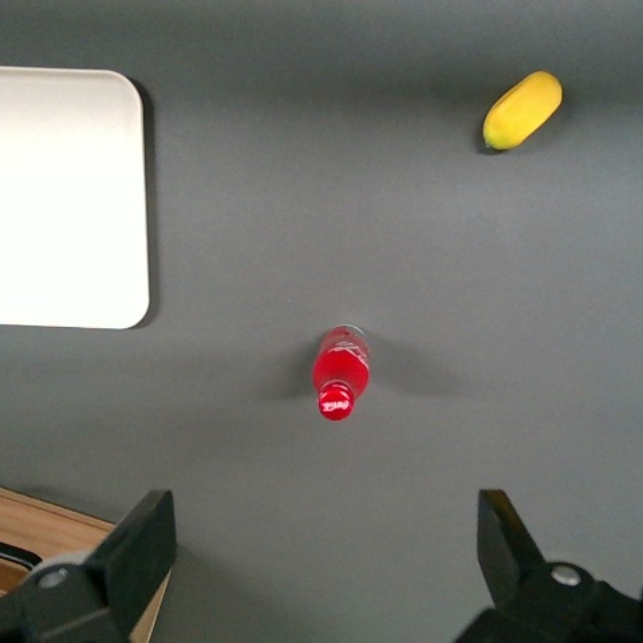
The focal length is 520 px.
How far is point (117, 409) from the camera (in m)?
0.591
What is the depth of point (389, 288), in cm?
56.6
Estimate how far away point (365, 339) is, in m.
0.568
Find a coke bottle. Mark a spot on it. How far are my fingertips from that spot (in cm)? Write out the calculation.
Where the fingertips would meet: pixel (320, 499), depth ≈ 15.5 cm
Coke bottle: pixel (339, 375), depth ≈ 42.9 cm
Ahead = object depth - fingertip depth = 42.9 - 15.5 = 27.4 cm
Right of the fingertips ≈ -0.1 cm
Down from the fingertips ≈ -0.9 cm
Straight-line distance = √(ahead² + right² + down²) = √(27.4² + (-0.1)² + (-0.9)²) = 27.4 cm
